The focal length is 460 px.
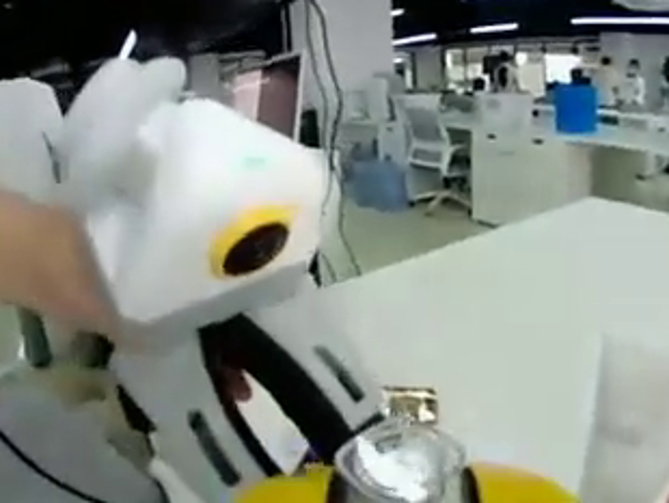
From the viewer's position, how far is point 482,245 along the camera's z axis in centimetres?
83.7

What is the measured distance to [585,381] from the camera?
413 millimetres

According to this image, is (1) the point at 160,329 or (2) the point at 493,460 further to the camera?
(2) the point at 493,460

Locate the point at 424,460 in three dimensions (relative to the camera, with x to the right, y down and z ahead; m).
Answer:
(0.022, 0.056, 0.109)

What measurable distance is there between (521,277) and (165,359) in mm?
645

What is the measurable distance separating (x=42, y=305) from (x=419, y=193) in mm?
3671

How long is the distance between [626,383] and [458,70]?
5672mm

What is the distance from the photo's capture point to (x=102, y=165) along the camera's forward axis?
0.370 feet

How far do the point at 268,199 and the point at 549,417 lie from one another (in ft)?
1.24

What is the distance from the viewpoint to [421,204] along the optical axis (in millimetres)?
3700

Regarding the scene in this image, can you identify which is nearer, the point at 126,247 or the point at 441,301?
the point at 126,247

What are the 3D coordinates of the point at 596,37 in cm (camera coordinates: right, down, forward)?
(334.4, -291.3, 477.6)

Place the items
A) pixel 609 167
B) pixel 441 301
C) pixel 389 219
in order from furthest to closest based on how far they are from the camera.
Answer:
pixel 389 219
pixel 609 167
pixel 441 301

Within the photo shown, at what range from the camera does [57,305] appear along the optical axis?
0.16 m

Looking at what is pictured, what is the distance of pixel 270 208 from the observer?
0.399ft

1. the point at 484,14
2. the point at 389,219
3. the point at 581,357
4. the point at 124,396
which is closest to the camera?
the point at 124,396

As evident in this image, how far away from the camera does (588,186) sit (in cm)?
264.4

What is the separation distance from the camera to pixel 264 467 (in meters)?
0.13

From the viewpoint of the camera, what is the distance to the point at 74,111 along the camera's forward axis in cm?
10.9

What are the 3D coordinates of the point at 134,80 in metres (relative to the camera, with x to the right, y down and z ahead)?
(-0.059, -0.049, 0.116)

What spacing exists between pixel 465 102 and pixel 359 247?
1.49m

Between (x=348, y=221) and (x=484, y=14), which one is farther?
(x=484, y=14)

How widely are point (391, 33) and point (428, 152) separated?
1.96 metres
